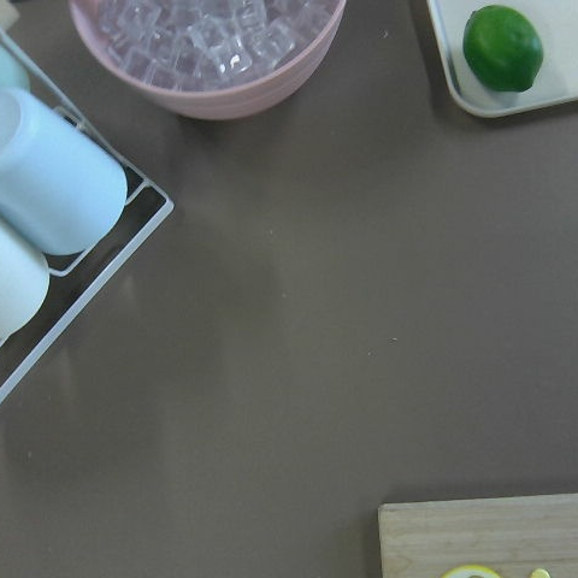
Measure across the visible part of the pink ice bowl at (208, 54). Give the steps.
Actual span ≈ 15.5 cm
Edge pixels: (98, 60), (320, 60)
Span in pixels = 320 − 98 = 222 px
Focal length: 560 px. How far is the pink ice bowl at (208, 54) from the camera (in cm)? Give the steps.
Depth = focal length × actual span / span in pixels = 560 × 15.5 / 222 = 39.1 cm
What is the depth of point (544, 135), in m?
0.45
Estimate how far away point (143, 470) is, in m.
0.42
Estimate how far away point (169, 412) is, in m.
0.42
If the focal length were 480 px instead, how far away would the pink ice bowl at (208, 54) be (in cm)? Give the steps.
Depth = focal length × actual span / span in pixels = 480 × 15.5 / 222 = 33.5 cm
